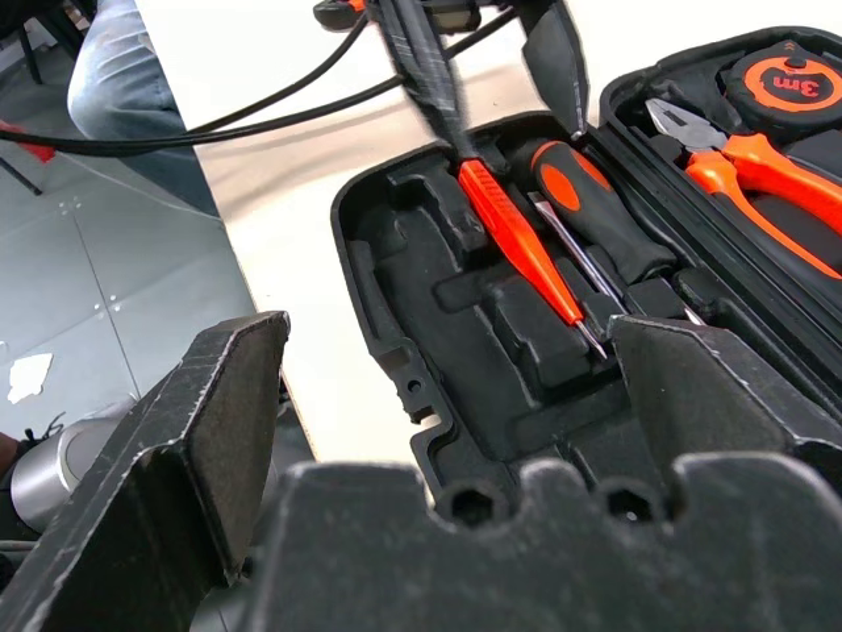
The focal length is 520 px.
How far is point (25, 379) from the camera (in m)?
1.184
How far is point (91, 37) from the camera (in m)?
0.945
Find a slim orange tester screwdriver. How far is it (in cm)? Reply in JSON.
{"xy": [513, 231], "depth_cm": 23.0}
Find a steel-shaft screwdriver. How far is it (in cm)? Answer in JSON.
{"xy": [592, 198], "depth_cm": 23.7}
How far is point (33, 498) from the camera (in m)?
0.329
